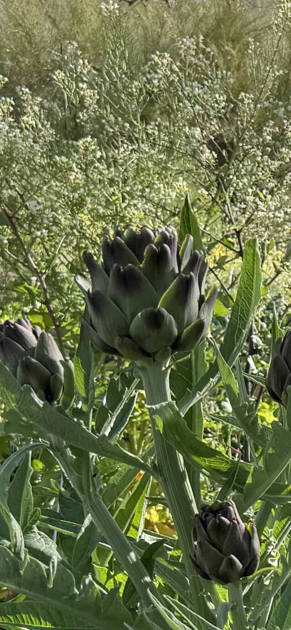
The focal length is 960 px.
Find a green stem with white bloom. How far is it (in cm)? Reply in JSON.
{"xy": [171, 469], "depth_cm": 72.4}
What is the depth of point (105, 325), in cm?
70.7
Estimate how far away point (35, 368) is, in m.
0.74
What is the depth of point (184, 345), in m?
0.71
